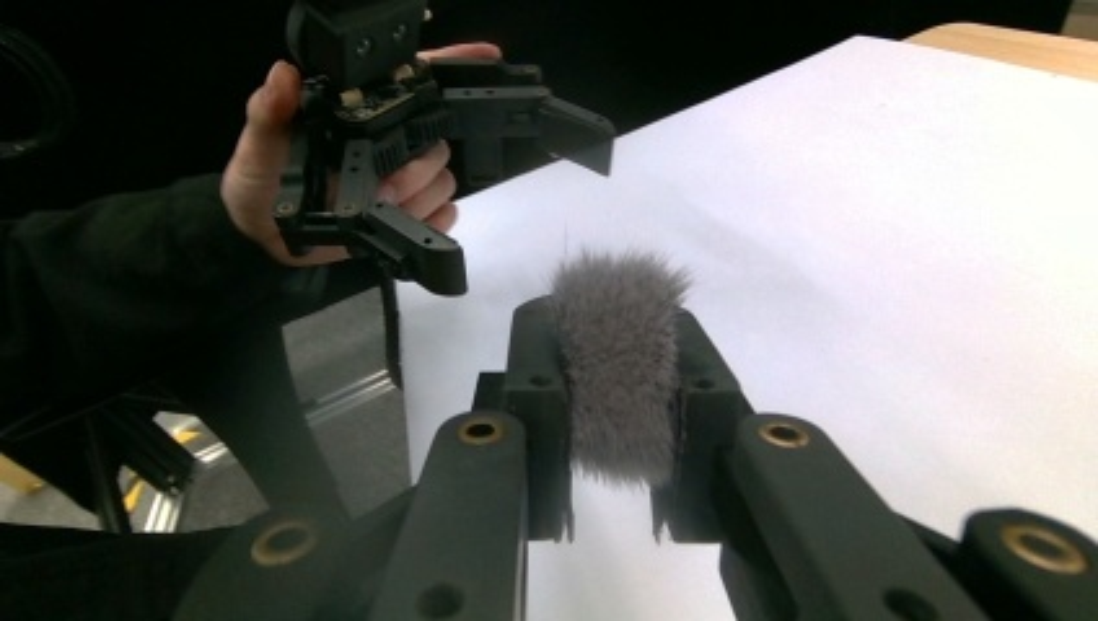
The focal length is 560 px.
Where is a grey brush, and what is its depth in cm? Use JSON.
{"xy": [615, 394], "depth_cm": 7.9}
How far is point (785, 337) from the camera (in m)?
0.291
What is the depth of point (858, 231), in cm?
33.5
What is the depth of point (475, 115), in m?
0.253
